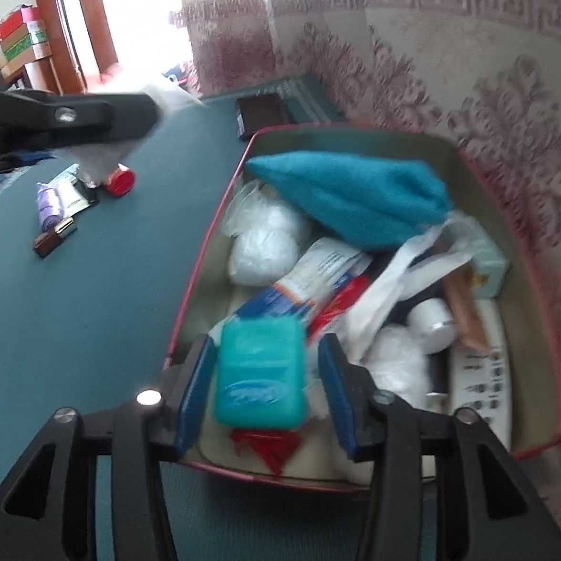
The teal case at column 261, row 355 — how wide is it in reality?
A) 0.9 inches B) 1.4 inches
B
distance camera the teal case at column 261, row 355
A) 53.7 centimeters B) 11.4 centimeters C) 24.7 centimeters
B
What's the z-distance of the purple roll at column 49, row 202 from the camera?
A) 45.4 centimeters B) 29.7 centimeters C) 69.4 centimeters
B
